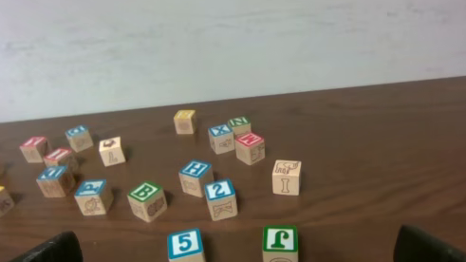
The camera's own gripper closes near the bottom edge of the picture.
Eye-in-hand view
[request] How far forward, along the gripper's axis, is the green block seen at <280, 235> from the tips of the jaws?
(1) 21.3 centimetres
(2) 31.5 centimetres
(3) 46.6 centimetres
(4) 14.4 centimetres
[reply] (4)
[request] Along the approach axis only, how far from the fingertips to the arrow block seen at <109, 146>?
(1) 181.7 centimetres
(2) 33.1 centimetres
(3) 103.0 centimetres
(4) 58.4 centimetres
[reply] (2)
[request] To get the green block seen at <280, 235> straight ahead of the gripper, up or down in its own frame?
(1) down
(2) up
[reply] (1)
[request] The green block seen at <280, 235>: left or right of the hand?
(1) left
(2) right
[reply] (2)
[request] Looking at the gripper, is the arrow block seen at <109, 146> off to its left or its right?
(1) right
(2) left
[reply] (2)
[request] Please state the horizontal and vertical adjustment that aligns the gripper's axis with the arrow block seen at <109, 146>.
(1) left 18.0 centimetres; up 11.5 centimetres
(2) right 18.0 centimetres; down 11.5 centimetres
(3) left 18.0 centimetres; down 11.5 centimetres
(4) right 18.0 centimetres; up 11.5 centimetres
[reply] (3)
